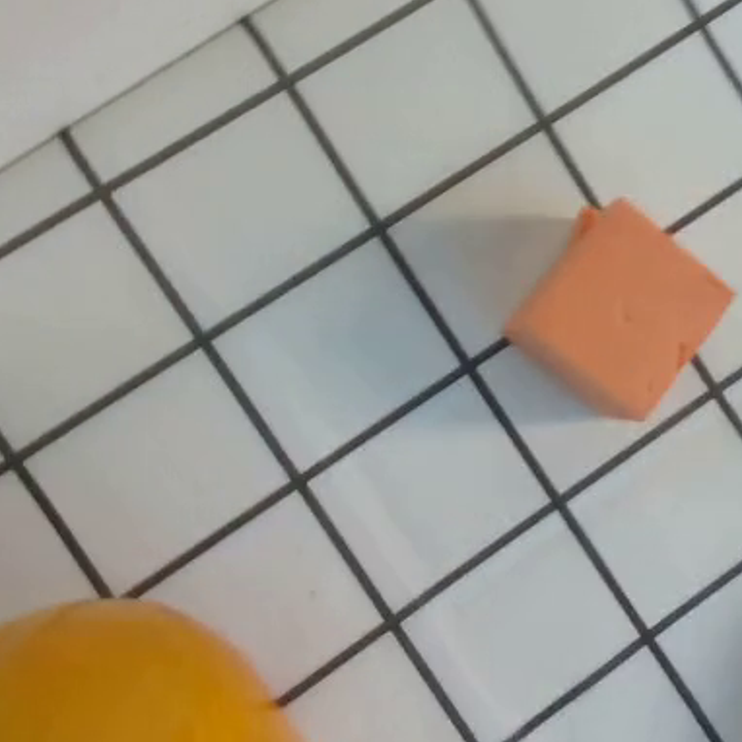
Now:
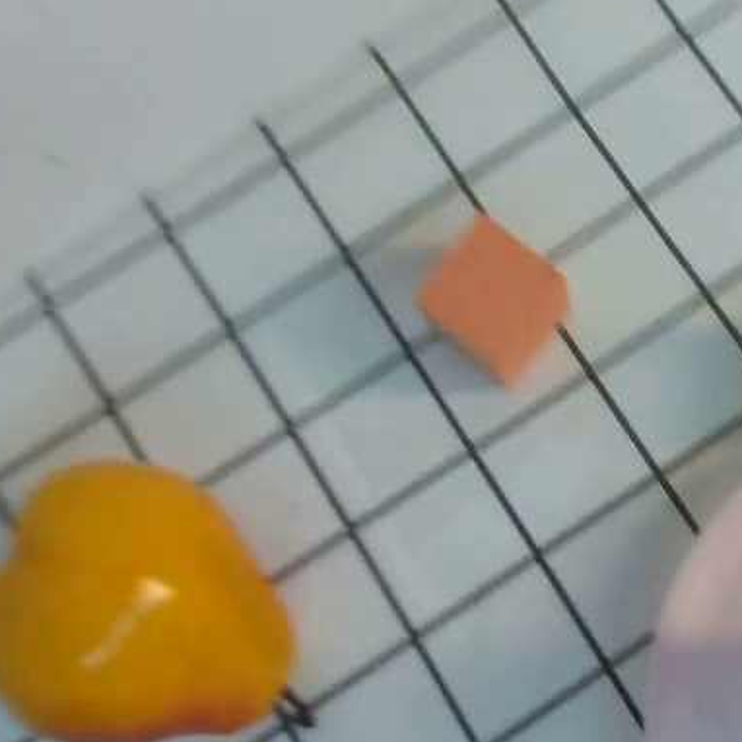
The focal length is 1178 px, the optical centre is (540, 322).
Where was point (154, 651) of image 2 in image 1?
out of view
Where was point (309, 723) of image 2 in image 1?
out of view
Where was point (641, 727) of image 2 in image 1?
out of view
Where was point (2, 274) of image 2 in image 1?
out of view
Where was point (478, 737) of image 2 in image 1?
out of view
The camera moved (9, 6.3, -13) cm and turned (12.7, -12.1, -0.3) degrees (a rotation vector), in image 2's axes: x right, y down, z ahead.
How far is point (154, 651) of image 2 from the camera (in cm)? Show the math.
In image 1: out of view, so can't triangulate
Depth ~ 33.6 cm
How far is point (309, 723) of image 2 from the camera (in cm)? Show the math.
In image 1: out of view, so can't triangulate
Depth ~ 40.1 cm
